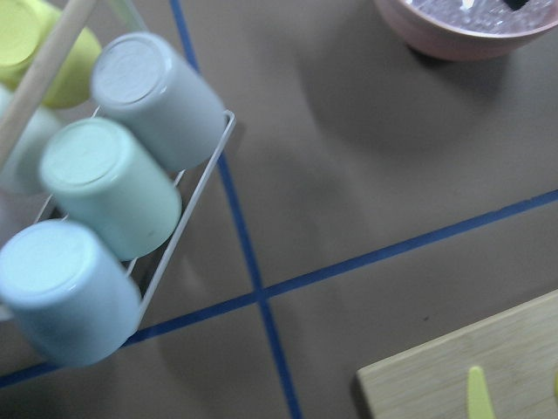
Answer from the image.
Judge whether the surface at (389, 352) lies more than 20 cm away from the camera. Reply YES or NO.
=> YES
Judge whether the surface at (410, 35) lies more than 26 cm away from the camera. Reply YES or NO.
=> YES
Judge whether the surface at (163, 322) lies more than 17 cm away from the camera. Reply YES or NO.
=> YES
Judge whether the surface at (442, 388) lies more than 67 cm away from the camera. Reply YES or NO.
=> NO
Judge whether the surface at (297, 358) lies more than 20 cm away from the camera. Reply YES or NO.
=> YES
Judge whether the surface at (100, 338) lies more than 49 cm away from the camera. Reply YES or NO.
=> NO
